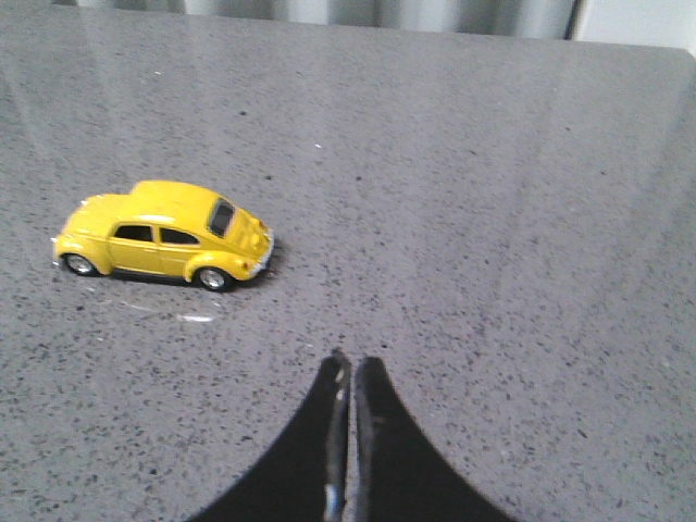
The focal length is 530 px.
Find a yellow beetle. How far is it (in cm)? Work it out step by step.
Pixel: (175, 228)
Edge pixels: (67, 220), (273, 245)
Size in the image = √((273 - 67)² + (245 - 220)²) = 208 px
True size ≈ 10.4 cm
Distance from the camera = focal length × true size / size in the image = 530 × 10.4 / 208 = 26.5 cm
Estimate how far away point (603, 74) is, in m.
0.50
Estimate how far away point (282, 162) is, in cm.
36.7
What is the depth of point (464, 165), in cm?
37.3
